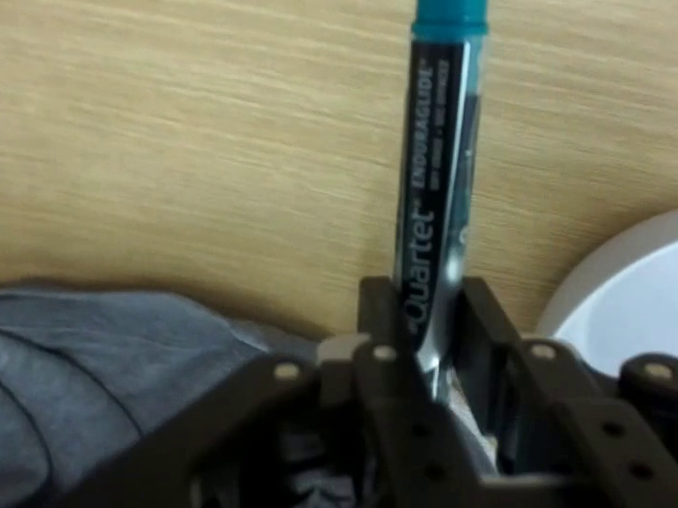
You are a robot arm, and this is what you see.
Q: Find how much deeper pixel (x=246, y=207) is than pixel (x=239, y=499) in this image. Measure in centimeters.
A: 21.8 cm.
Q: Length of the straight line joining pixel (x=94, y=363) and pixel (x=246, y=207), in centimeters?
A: 12.1 cm.
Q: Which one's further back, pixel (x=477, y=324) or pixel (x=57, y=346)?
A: Pixel (x=57, y=346).
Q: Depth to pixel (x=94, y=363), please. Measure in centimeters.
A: 35.5 cm.
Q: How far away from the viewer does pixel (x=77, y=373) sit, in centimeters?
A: 35.4 cm.
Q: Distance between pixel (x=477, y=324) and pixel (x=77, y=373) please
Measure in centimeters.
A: 27.1 cm.
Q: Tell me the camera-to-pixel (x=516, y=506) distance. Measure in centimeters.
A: 9.3 cm.
